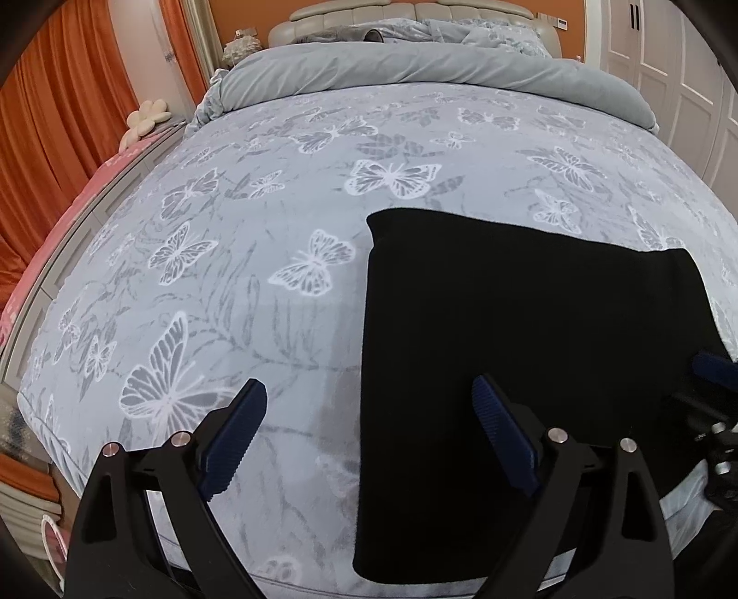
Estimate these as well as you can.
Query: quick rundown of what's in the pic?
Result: A piece of black fabric lies on a bed with a grey butterfly-print cover, with dark gripper jaws in the foreground and orange curtains on the left.
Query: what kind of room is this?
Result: It's a bedroom, with a big bed taking up most of the view.
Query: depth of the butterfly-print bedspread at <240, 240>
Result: 0.282 meters
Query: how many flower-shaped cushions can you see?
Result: just one
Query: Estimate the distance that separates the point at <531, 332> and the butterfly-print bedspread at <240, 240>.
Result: 0.281 meters
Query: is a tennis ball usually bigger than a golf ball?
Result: Yes, a tennis ball is clearly bigger than a golf ball.
